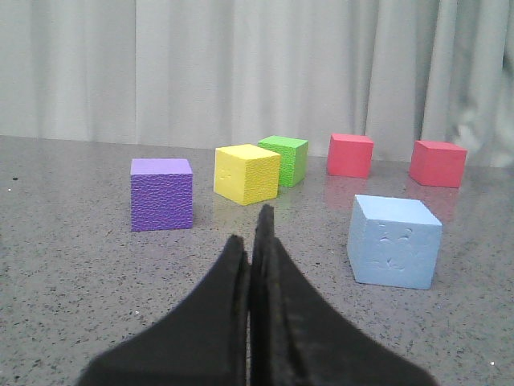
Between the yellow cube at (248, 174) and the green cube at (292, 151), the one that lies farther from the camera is the green cube.
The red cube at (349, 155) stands 0.059 meters high.
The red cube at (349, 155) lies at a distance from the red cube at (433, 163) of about 0.127 meters.
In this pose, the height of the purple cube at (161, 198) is 0.061 meters.
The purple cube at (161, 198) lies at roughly 0.395 meters from the camera.
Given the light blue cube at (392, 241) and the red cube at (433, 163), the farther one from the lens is the red cube.
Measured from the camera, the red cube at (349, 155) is 0.631 meters away.
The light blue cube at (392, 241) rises 0.059 meters from the tabletop.
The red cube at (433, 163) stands 0.060 meters high.
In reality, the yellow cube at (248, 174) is 0.084 meters wide.
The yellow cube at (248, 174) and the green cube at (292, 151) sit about 0.104 meters from each other.
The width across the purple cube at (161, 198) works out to 0.058 meters.
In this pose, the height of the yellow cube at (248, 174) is 0.060 meters.
